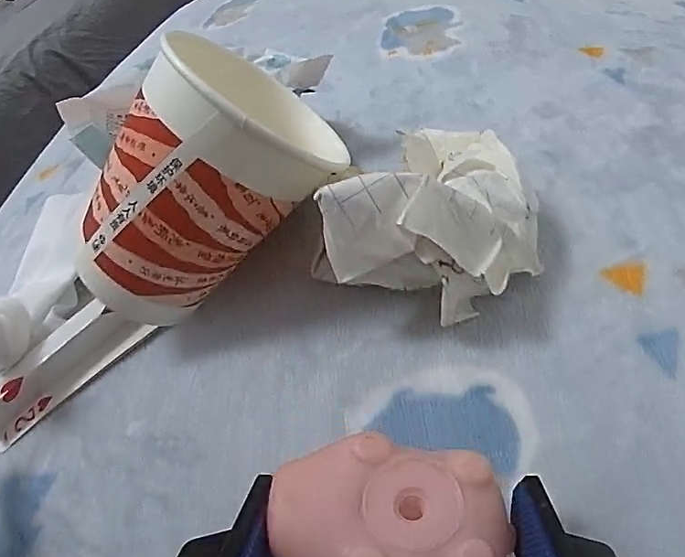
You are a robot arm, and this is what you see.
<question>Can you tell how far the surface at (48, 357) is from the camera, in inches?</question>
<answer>around 7.5 in</answer>
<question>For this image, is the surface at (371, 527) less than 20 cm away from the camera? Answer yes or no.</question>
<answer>yes</answer>
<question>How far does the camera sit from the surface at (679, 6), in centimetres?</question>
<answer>around 30.9 cm</answer>
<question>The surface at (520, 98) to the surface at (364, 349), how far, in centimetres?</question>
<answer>around 15.7 cm</answer>
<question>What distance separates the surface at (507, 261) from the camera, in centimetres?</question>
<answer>around 15.4 cm</answer>
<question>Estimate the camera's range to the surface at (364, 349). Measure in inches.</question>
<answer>around 6.9 in</answer>
